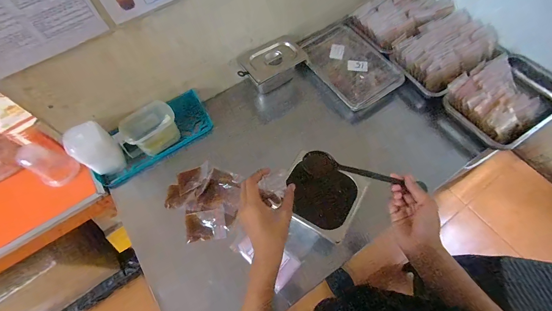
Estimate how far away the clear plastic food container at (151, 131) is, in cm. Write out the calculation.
Edges: (121, 145), (174, 114)
Physical size ≈ 16.5 cm
Size in the image = √((174 - 121)² + (145 - 114)²) = 61 px
Focal length ≈ 270 px
Distance from the camera = focal length × physical size / size in the image = 270 × 16.5 / 61 = 73.0 cm
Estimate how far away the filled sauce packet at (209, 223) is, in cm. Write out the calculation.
Edges: (185, 224), (234, 218)
Physical size ≈ 12.0 cm
Size in the image = √((234 - 185)² + (224 - 218)²) = 49 px
Distance from the camera = focal length × physical size / size in the image = 270 × 12.0 / 49 = 66.1 cm
